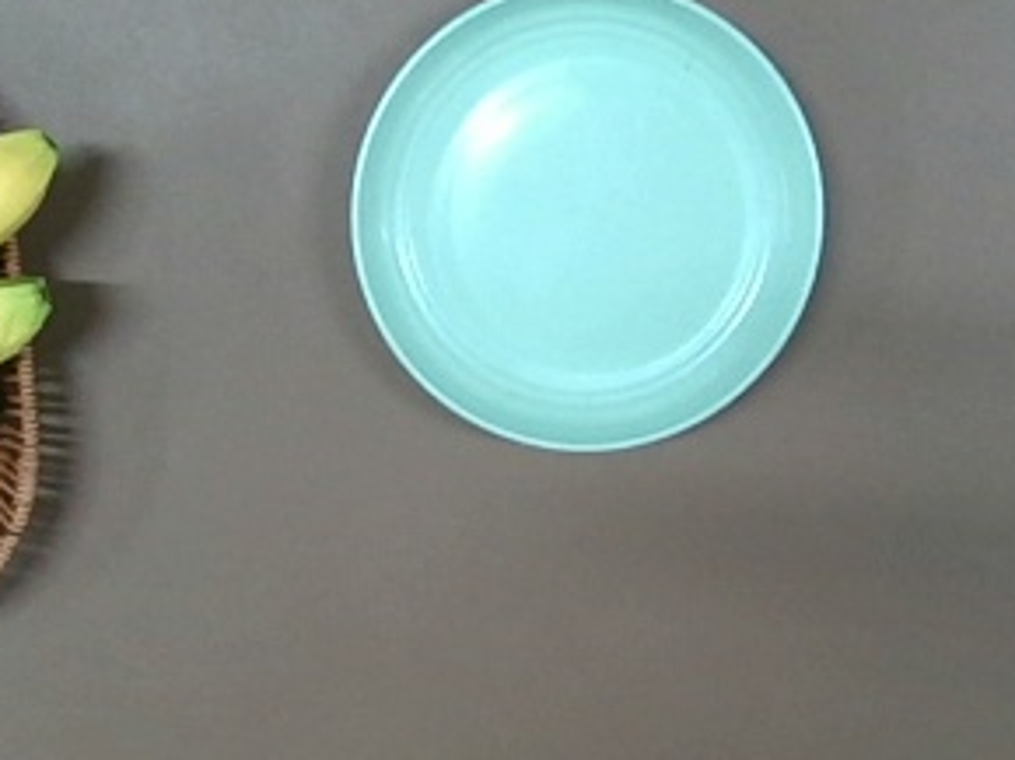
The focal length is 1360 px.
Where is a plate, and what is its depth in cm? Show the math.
Position in the image: (589, 201)
Edge pixels: (355, 215), (820, 215)
Span in the image = 820 - 355 = 465 px
Actual span ≈ 19.7 cm
Depth = focal length * actual span / span in the image = 1360 * 19.7 / 465 = 57.6 cm
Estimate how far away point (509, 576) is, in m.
0.624
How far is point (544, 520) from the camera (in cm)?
61.9
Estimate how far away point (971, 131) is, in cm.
58.6
